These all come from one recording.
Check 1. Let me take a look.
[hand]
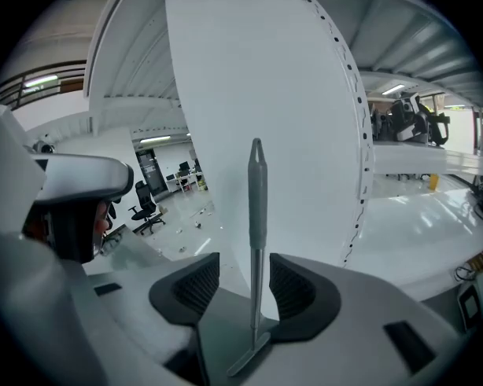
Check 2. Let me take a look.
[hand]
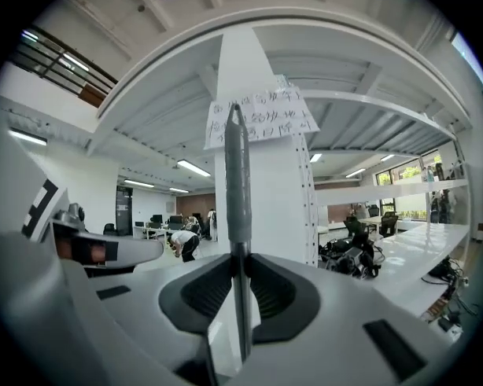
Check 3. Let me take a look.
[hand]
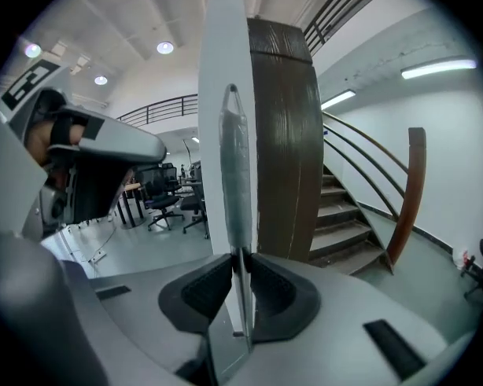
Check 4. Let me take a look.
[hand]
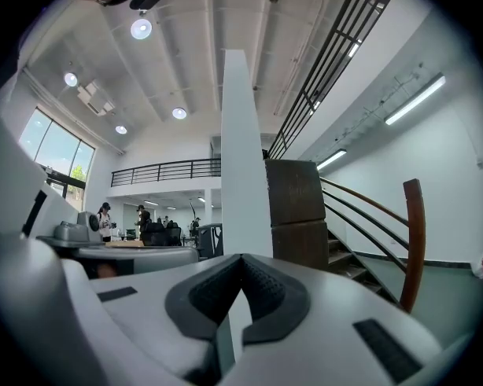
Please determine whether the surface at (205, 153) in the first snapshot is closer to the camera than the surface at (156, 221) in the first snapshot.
yep
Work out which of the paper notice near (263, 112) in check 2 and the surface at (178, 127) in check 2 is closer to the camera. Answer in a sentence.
Of the paper notice near (263, 112) in check 2 and the surface at (178, 127) in check 2, the lower depth value goes to the paper notice near (263, 112) in check 2.
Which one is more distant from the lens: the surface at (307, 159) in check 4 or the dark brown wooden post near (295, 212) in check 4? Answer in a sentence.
Comparing the dark brown wooden post near (295, 212) in check 4 and the surface at (307, 159) in check 4, the more distant object is the surface at (307, 159) in check 4.
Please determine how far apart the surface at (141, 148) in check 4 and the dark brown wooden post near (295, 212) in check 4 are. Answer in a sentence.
The vector from the surface at (141, 148) in check 4 to the dark brown wooden post near (295, 212) in check 4 has a length of 7.72 meters.
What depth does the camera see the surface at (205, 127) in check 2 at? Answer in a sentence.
The surface at (205, 127) in check 2 is at a depth of 1.91 meters.
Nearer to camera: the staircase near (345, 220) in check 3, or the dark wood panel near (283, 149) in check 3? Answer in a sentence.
Comparing the staircase near (345, 220) in check 3 with the dark wood panel near (283, 149) in check 3, the nearer to the camera is the dark wood panel.
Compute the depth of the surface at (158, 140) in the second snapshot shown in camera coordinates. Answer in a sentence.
Measured from the camera, the surface at (158, 140) in the second snapshot shown is 2.04 meters away.
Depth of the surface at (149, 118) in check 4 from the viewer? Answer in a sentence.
The scene depth at the surface at (149, 118) in check 4 is 4.61 meters.
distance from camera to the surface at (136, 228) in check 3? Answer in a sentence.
The estimated depth of the surface at (136, 228) in check 3 from the camera is 1.86 meters.
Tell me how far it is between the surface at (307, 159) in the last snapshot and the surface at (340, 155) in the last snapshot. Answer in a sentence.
The distance separating the surface at (307, 159) in the last snapshot and the surface at (340, 155) in the last snapshot is roughly 0.79 meters.
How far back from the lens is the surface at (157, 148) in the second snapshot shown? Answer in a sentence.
The surface at (157, 148) in the second snapshot shown appears at a camera distance of 2.26 meters.
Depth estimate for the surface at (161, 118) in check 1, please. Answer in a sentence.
The estimated depth of the surface at (161, 118) in check 1 from the camera is 2.82 meters.
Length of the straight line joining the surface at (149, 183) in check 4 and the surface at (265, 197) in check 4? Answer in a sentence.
As the crow flies, the surface at (149, 183) in check 4 to the surface at (265, 197) in check 4 is 6.07 meters.
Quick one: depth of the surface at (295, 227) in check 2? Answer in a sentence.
The distance from the camera to the surface at (295, 227) in check 2 is 0.25 meters.
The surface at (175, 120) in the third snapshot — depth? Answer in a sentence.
The z-distance from the camera to the surface at (175, 120) in the third snapshot is 3.76 meters.
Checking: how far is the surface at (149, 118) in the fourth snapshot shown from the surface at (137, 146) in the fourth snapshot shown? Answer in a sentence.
The straight-line distance between the surface at (149, 118) in the fourth snapshot shown and the surface at (137, 146) in the fourth snapshot shown is 1.68 meters.
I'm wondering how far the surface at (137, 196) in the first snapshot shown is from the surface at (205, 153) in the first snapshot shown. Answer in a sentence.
Going straight from the surface at (205, 153) in the first snapshot shown to the surface at (137, 196) in the first snapshot shown covers 3.49 meters.
